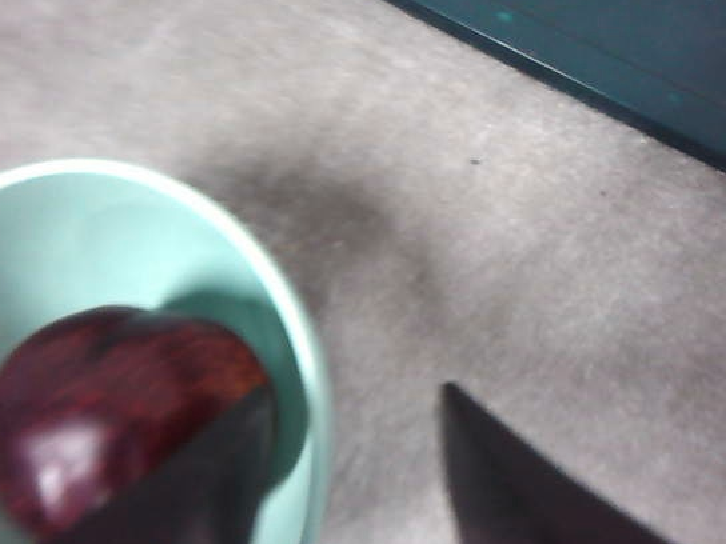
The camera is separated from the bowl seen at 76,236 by 151 mm.
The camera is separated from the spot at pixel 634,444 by 152 mm.
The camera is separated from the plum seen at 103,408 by 114 mm.
